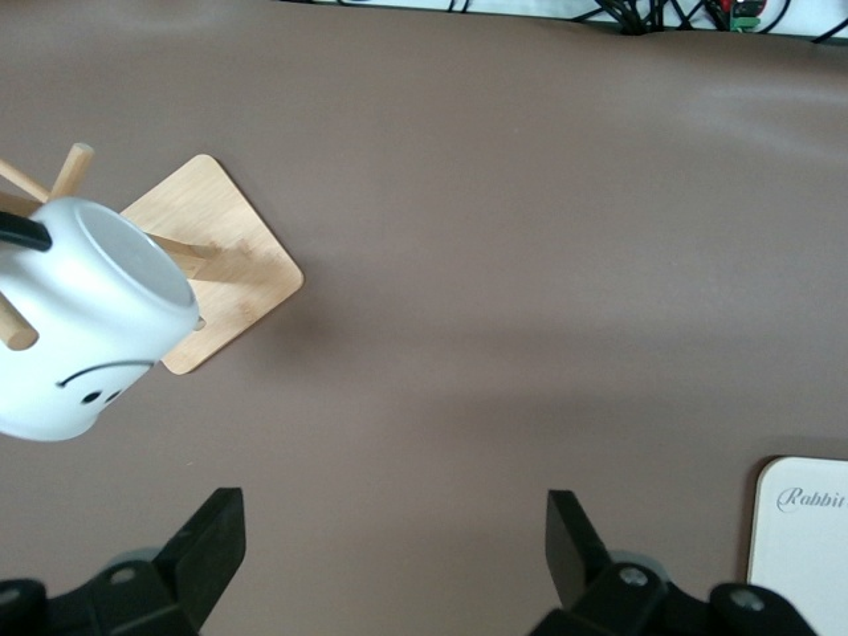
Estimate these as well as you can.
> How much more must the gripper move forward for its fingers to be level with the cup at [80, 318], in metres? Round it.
0.06 metres or so.
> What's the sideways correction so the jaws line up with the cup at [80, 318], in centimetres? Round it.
It's 14 centimetres left.
